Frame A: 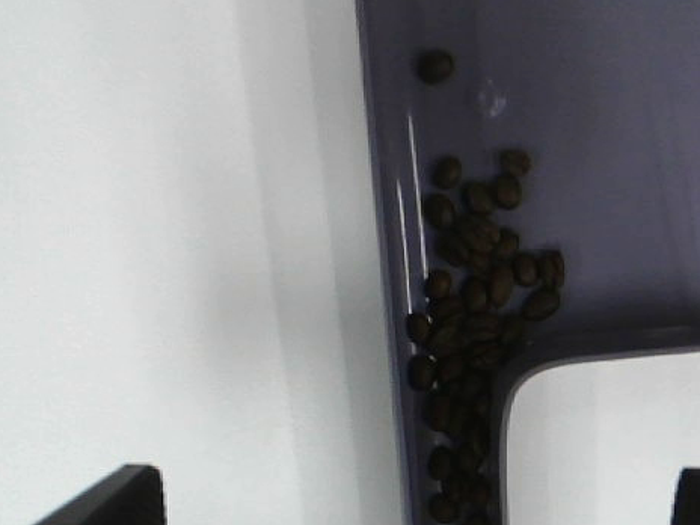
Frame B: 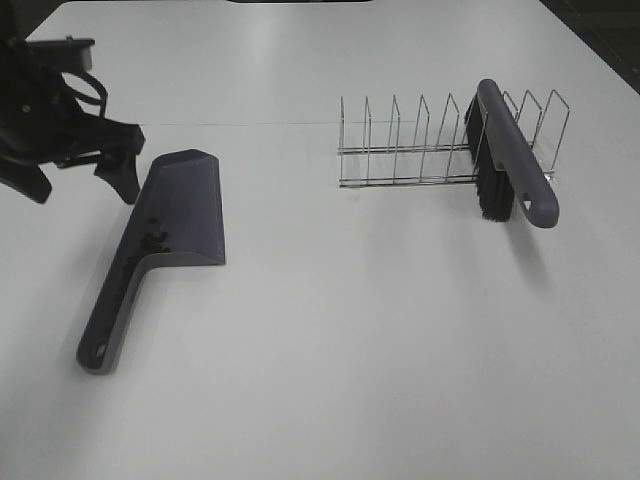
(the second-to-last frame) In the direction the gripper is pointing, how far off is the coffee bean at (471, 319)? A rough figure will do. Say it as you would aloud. twelve centimetres
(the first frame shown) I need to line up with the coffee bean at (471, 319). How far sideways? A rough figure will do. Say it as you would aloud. right by two centimetres
